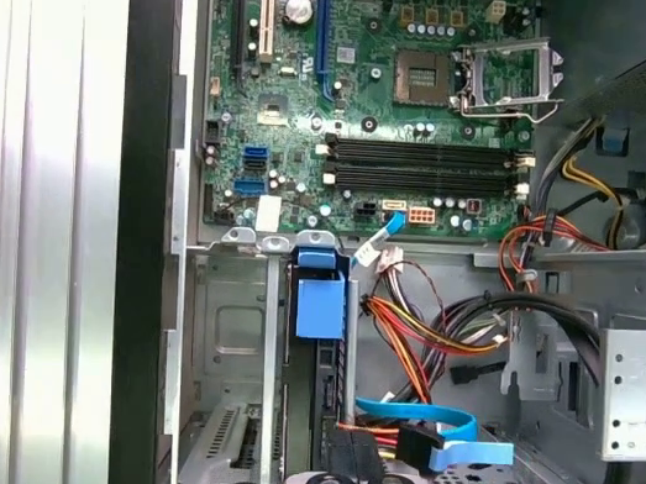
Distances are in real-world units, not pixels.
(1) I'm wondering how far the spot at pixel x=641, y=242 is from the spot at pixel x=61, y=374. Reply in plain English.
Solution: Taking depth into account, the spot at pixel x=61, y=374 and the spot at pixel x=641, y=242 are 46 centimeters apart.
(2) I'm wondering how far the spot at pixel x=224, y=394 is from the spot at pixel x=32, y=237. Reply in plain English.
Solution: Taking depth into account, the spot at pixel x=32, y=237 and the spot at pixel x=224, y=394 are 19 centimeters apart.
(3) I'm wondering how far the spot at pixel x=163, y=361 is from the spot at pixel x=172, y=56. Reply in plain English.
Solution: Taking depth into account, the spot at pixel x=172, y=56 and the spot at pixel x=163, y=361 are 13 centimeters apart.
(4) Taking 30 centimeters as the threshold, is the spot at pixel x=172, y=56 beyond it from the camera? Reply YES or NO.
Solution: NO.
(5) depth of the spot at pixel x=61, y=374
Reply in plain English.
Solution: Looking through the camera, the spot at pixel x=61, y=374 is about 36 centimeters away.
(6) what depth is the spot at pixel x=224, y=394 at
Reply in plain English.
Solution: The distance from the camera to the spot at pixel x=224, y=394 is 36 centimeters.
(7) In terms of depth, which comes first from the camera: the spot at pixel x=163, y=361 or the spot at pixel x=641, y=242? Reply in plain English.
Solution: Comparing how far the spot at pixel x=163, y=361 and the spot at pixel x=641, y=242 are from the camera, the nearer is the spot at pixel x=163, y=361.
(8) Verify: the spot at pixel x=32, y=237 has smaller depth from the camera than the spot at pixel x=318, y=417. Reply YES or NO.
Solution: NO.
